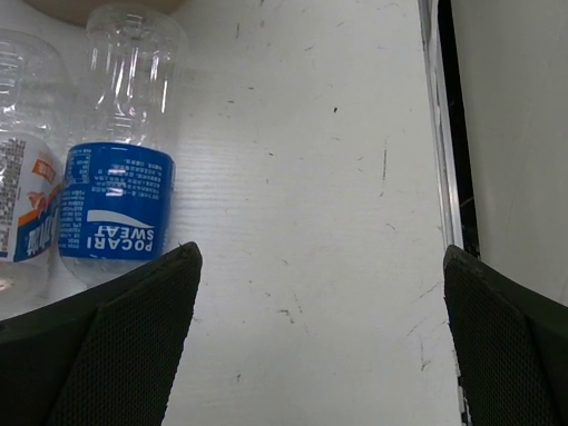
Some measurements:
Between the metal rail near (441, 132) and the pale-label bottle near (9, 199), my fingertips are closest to the pale-label bottle.
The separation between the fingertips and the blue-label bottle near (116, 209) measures sixteen centimetres.
